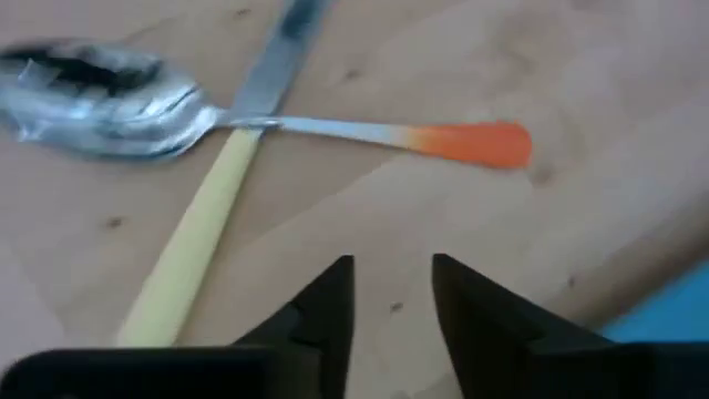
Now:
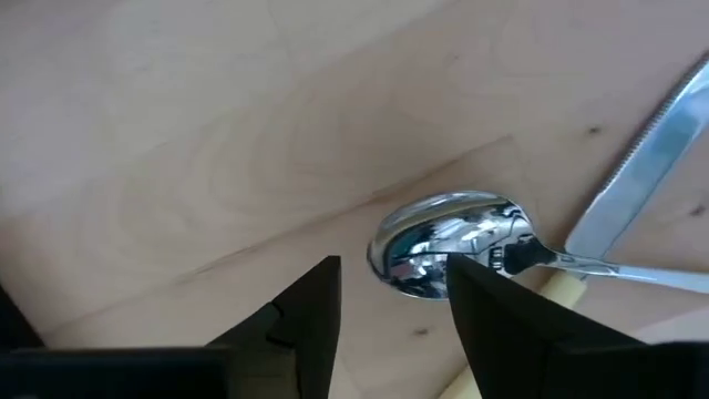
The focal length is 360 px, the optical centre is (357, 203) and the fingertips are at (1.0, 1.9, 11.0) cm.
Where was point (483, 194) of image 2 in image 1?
[148, 56]
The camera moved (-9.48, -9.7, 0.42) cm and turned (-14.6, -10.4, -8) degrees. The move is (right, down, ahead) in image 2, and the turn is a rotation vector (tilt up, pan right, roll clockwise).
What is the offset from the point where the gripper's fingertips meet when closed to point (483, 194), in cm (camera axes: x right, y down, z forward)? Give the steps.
Match in image 1: (148, 56)
Lens distortion: small
With the camera's turn undone = (148, 56) rotated by (14.6, 10.4, 8) degrees = (233, -74)
Parallax in y = -74 - 194 = -268 px
Pixels from centre = -74 - 203 = -277 px
Depth = (focal length * move down - pixels from centre * move ahead) / parallax = (360 * (-9.7) - (-277) * 0.42) / (-268) = (-3492 - (-116.34)) / (-268) = -3375.66 / (-268) = 12.6 cm
Right of the camera = (x - centre x) * depth / focal length = (483 - 357) * 12.6 / 360 = 4.4 cm
Down from the camera = (y - centre y) * depth / focal length = (194 - 203) * 12.6 / 360 = -0.3 cm
From the fingertips = (right, down, depth) - fingertips = (4.4, -0.3, 12.6) - (1.0, 1.9, 11.0) = (3.4, -2.2, 1.6) cm
Between the fingers? no
